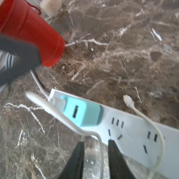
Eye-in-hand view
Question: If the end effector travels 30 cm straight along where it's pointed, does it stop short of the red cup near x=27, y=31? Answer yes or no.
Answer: No

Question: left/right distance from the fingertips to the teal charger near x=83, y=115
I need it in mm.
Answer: About 13 mm left, I think.

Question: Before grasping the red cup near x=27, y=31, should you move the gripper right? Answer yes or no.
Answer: No

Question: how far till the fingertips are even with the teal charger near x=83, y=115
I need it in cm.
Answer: Estimated 1.6 cm.

